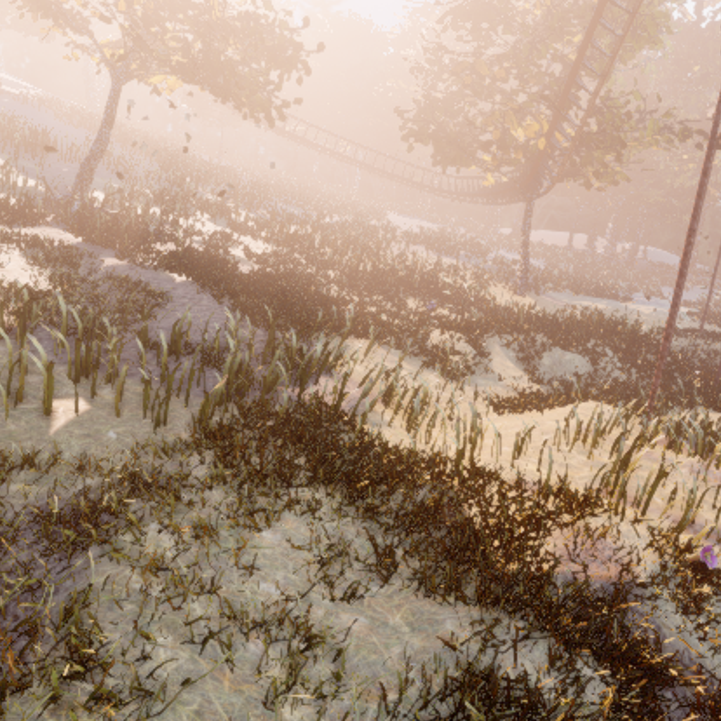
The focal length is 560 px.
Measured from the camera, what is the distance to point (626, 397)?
1947cm

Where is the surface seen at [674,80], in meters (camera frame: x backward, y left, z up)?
(-67.02, -40.01, 35.43)

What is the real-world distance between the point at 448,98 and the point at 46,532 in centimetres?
3421

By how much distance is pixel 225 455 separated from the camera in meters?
8.80

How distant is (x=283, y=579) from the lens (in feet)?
22.2

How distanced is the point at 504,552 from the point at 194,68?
20.1 metres

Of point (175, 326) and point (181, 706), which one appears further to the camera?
point (175, 326)

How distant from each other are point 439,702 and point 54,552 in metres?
4.28

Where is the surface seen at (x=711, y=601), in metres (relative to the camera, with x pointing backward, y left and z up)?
(-7.84, -5.29, -3.63)

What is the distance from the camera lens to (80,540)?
21.1 feet

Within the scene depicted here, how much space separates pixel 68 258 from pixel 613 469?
636 inches

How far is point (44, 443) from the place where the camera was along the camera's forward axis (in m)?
8.39

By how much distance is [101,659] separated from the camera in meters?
5.05

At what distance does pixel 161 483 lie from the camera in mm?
7899

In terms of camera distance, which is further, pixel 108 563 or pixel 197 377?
pixel 197 377

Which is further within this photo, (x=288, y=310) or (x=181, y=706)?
(x=288, y=310)

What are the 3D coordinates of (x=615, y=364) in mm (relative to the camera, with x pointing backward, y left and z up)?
(-21481, -10339, -185)

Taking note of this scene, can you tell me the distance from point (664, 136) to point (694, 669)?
32595 mm

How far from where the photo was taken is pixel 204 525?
6.91m

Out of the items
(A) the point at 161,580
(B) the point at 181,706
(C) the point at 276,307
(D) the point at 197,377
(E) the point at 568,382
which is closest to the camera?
(B) the point at 181,706

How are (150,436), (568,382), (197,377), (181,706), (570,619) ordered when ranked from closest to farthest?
1. (181,706)
2. (570,619)
3. (150,436)
4. (197,377)
5. (568,382)

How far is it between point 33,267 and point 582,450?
15052mm

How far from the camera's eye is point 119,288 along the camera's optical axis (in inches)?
630
